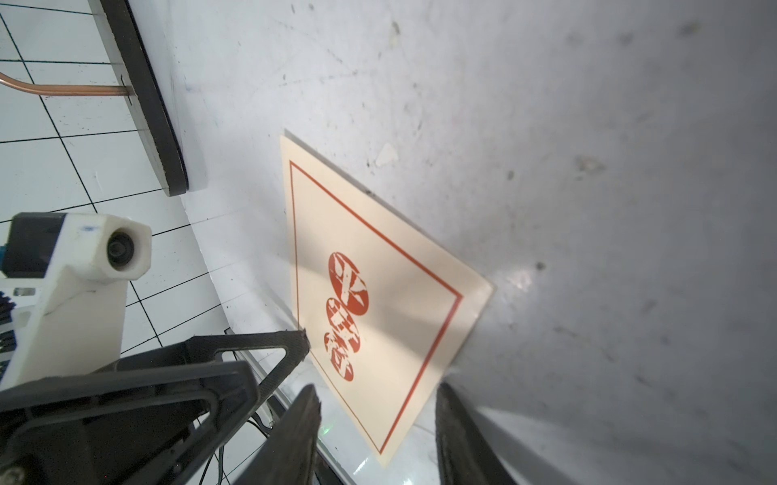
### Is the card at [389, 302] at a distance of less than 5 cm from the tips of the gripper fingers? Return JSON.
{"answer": true}

